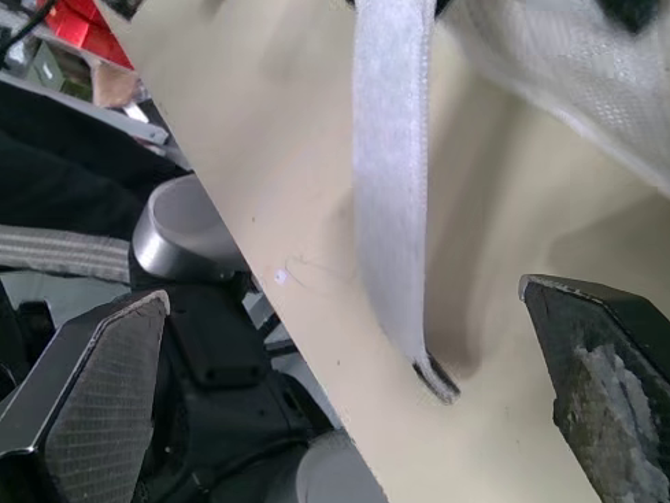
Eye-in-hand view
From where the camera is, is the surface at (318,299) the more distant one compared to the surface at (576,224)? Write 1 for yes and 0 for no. 1
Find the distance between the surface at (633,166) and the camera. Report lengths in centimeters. Somewhere near 11.6 cm.
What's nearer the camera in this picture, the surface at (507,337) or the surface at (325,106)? It's the surface at (507,337).
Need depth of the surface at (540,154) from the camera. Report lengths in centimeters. Depth: 13.3 cm.
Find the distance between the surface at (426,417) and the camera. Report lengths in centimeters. Estimated at 14.1 cm.
